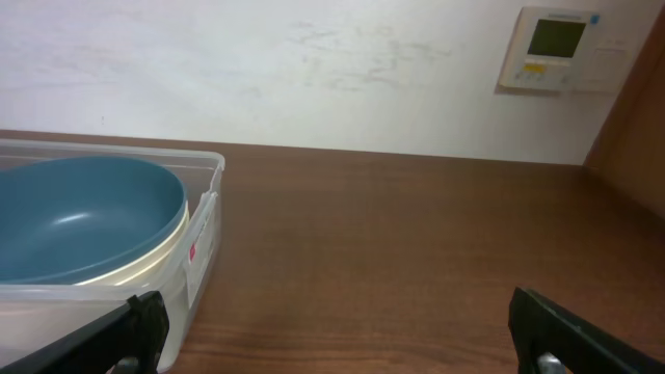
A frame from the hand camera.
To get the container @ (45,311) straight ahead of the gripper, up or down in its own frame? Shift down.
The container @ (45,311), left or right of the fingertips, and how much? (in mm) Close to 163 millimetres to the left.
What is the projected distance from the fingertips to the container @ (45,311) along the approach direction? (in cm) Estimated 7 centimetres.
